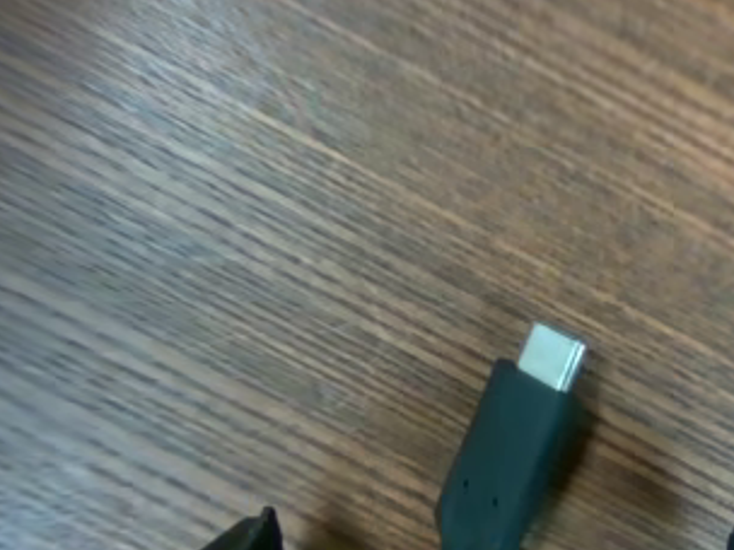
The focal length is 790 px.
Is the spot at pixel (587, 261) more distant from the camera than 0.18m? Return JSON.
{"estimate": false}
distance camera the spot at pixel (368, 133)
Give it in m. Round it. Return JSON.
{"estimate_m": 0.11}
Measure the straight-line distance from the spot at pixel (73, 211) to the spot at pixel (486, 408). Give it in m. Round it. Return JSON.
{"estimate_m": 0.06}
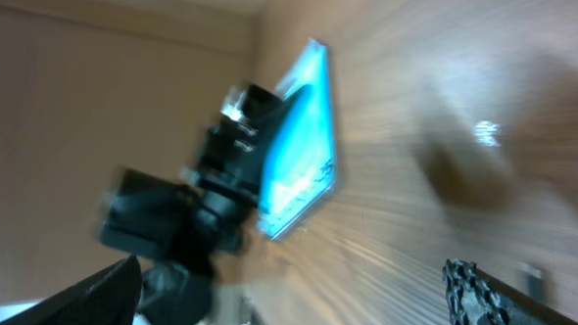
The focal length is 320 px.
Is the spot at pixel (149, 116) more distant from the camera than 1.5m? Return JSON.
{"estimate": false}
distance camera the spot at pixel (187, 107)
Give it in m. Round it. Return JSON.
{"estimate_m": 0.84}
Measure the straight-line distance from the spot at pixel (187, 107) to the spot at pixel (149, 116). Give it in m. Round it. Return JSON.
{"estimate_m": 0.10}
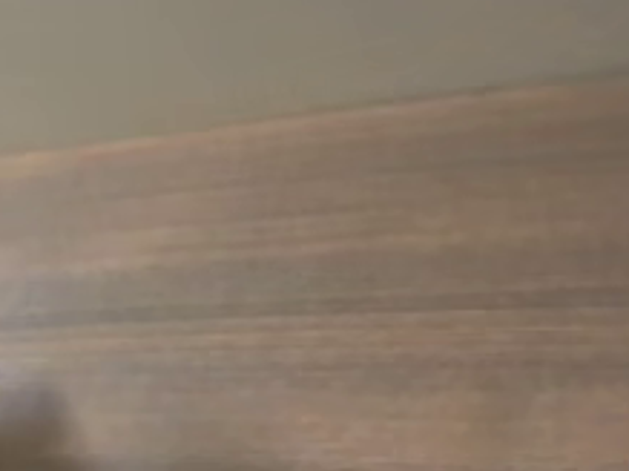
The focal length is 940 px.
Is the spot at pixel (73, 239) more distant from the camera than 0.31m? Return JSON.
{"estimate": true}
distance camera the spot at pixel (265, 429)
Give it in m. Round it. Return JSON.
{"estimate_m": 0.39}
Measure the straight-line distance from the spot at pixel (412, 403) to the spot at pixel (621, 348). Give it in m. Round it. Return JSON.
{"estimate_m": 0.08}
